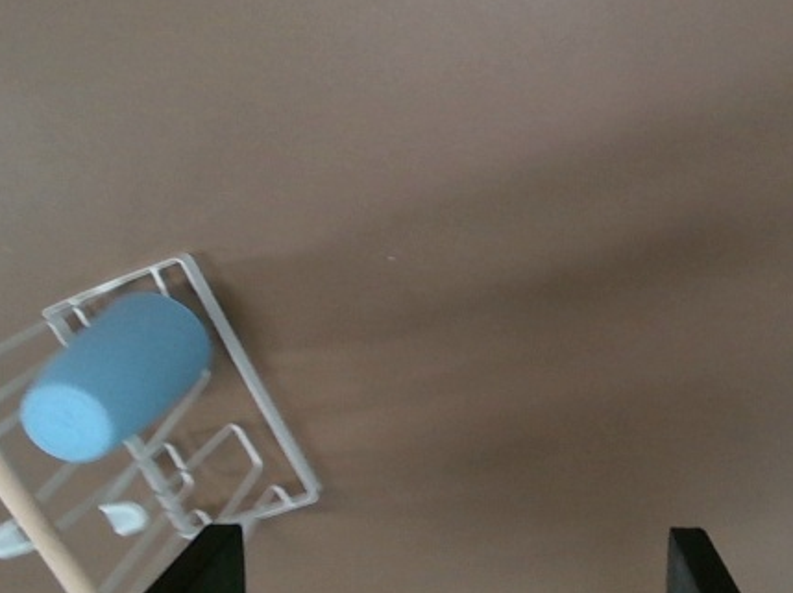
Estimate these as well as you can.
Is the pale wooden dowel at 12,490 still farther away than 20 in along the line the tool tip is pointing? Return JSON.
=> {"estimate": false}
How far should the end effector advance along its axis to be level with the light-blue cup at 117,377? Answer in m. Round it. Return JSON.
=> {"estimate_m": 0.27}
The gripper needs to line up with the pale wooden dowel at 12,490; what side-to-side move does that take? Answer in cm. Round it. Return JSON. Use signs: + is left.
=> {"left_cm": 28}
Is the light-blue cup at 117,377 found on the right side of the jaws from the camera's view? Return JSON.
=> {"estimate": false}
